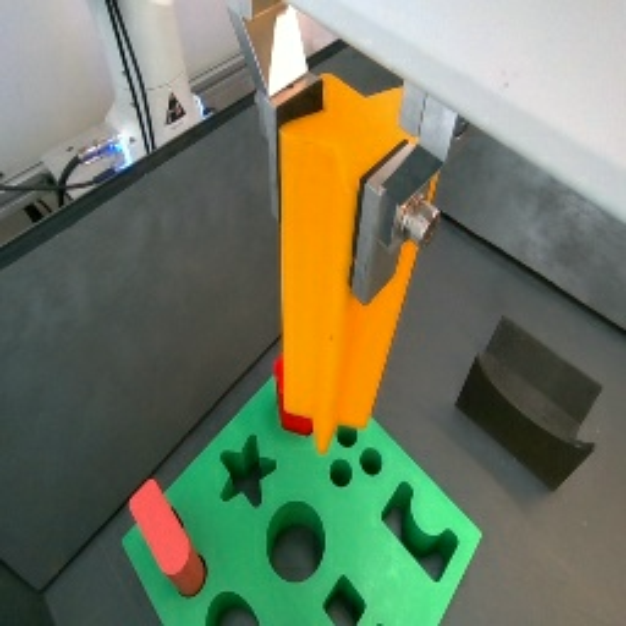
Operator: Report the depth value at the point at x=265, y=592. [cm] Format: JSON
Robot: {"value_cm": 31.9}
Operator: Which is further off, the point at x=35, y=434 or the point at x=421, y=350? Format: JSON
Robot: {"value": "point at x=421, y=350"}
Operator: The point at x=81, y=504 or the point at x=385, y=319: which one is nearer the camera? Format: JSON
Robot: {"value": "point at x=385, y=319"}
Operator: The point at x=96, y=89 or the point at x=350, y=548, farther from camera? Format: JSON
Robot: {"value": "point at x=96, y=89"}
